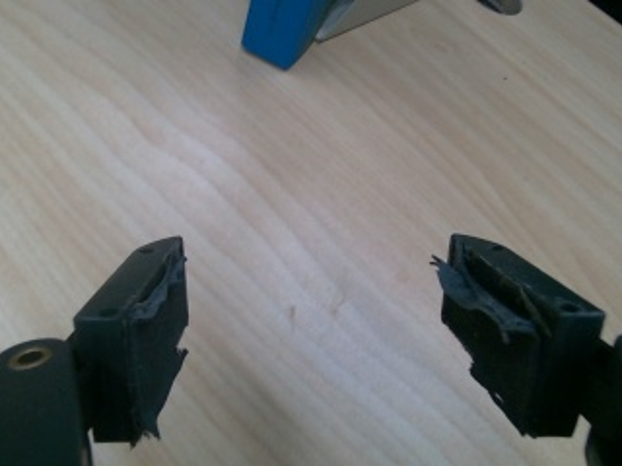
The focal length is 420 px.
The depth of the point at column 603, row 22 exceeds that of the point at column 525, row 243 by 134 mm.
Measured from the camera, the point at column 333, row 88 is 226 mm away.
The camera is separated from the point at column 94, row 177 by 163 mm.
